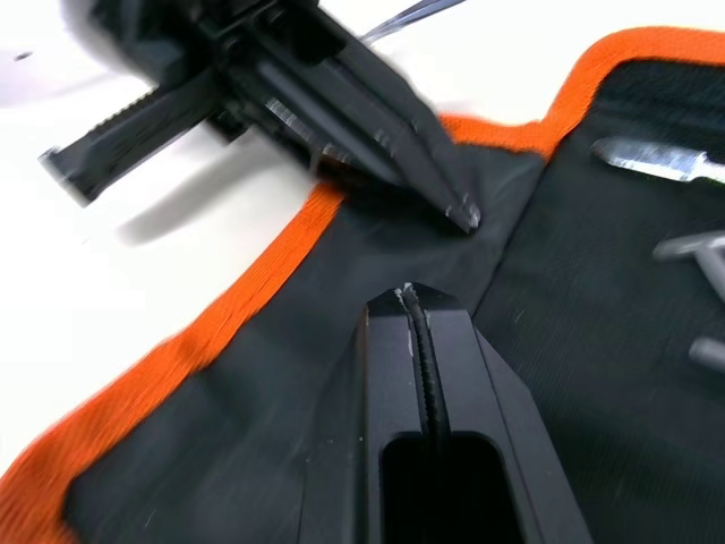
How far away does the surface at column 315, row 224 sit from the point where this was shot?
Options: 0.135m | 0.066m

0.135m

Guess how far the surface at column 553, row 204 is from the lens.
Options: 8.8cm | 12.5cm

12.5cm

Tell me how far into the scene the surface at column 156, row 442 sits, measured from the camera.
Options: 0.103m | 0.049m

0.103m

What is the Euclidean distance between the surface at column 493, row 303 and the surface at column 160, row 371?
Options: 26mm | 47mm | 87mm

87mm

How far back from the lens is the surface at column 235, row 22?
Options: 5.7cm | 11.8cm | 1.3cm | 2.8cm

11.8cm

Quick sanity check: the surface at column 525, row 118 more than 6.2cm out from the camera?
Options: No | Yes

Yes

